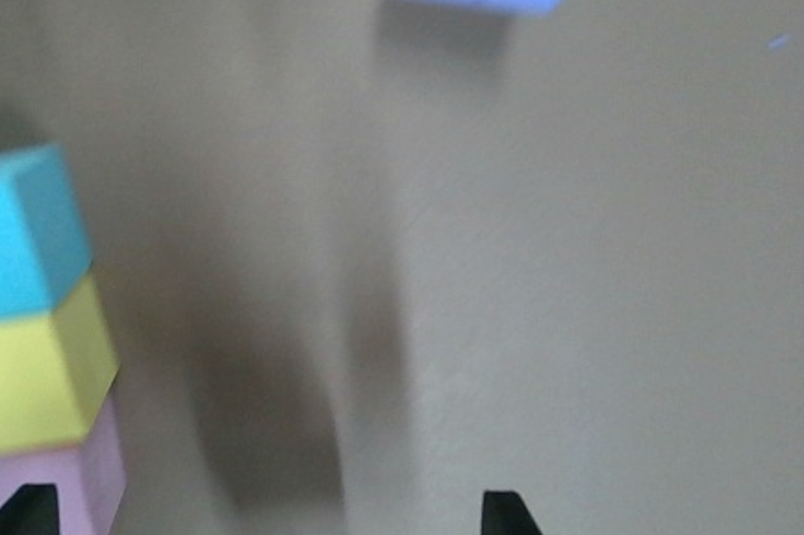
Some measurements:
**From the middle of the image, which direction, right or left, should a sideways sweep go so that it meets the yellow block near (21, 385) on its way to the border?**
left

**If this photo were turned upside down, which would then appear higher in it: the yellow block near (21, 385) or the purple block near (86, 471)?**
the purple block

